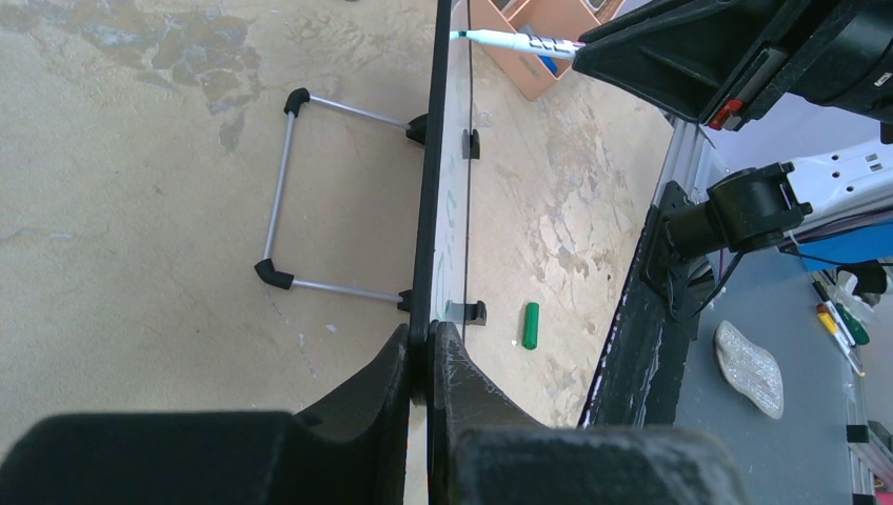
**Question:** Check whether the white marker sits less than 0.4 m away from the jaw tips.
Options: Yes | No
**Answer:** Yes

